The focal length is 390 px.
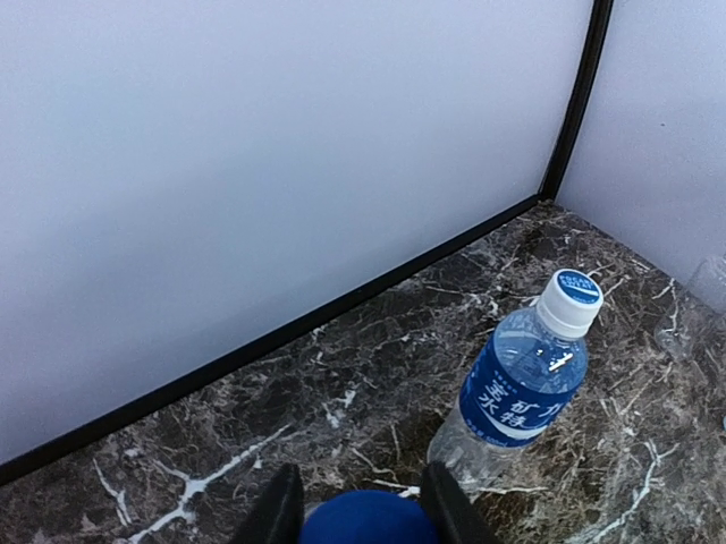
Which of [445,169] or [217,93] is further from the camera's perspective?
[445,169]

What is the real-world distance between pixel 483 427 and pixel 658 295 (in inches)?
19.92

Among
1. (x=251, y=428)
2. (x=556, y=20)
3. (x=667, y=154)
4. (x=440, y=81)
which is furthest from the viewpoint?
(x=667, y=154)

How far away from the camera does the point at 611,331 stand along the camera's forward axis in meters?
0.434

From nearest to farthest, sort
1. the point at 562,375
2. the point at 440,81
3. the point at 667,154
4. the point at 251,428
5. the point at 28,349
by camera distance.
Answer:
1. the point at 562,375
2. the point at 28,349
3. the point at 251,428
4. the point at 440,81
5. the point at 667,154

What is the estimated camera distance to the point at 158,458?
0.281m

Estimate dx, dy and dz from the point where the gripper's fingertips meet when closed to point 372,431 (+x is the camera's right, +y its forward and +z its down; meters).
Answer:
(0.014, 0.232, 0.085)

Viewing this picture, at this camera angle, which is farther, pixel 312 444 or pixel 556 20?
pixel 556 20

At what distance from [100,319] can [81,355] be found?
1.62 inches

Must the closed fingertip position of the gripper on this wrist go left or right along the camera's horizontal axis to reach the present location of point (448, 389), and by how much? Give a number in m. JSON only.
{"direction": "right", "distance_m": 0.090}

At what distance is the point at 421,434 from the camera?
1.063ft

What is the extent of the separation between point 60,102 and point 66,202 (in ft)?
0.221

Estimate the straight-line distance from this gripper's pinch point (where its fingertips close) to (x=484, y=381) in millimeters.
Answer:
137

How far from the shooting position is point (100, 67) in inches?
7.04

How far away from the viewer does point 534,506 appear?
0.882 ft

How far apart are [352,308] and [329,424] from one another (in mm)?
153

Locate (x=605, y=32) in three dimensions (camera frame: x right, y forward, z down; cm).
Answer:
(46.8, 52.2, -44.8)

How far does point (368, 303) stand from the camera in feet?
1.460

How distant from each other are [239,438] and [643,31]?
86.3 centimetres

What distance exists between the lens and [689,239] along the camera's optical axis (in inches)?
21.50

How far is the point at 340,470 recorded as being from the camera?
29.4cm

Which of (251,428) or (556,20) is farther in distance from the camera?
(556,20)

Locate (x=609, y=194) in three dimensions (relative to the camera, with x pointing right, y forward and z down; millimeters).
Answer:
(516, 658, -159)

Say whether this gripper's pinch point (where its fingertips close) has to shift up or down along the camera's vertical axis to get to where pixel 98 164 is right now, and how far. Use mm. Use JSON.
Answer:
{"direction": "up", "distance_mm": 125}

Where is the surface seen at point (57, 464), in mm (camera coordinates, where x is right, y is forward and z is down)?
(-270, 253, 174)

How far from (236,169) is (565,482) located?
0.395 meters

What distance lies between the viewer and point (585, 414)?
1.114 ft
